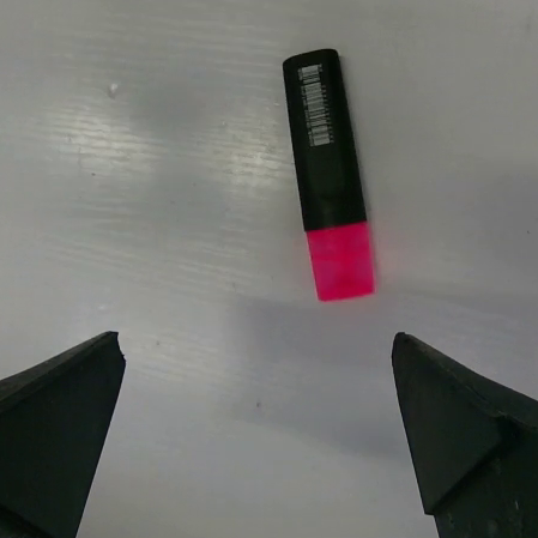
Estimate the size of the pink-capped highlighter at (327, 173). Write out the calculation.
Real size ~ 10.4 cm
Edge pixels: (306, 53), (349, 299)
Size in pixels = sqrt((349 - 306)**2 + (299 - 53)**2) = 250 px
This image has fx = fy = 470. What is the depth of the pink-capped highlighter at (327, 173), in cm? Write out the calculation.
Depth = focal length * real size / size in pixels = 470 * 10.4 / 250 = 19.6 cm
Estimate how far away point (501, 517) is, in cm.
7.7
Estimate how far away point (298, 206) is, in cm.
21.5
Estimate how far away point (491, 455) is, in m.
0.080
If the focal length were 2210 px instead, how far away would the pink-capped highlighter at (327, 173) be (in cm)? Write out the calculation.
Depth = focal length * real size / size in pixels = 2210 * 10.4 / 250 = 91.9 cm
